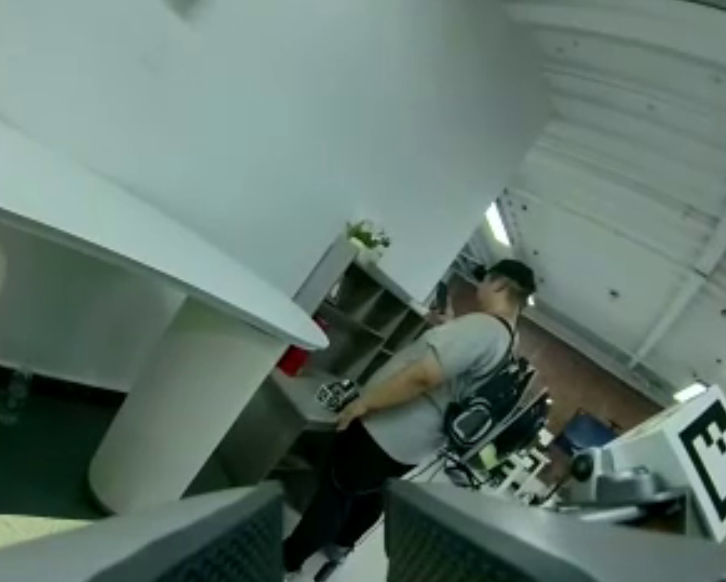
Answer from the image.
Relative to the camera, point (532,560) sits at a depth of 6.4 cm.
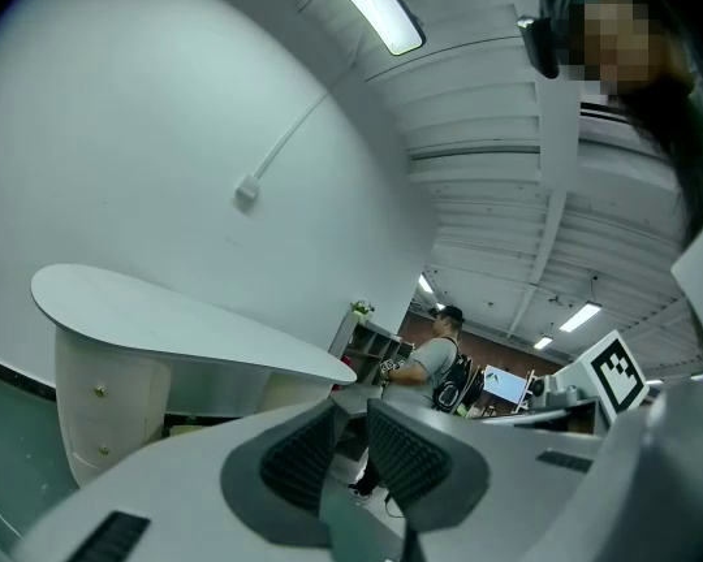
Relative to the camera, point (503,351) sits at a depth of 427.8 cm.
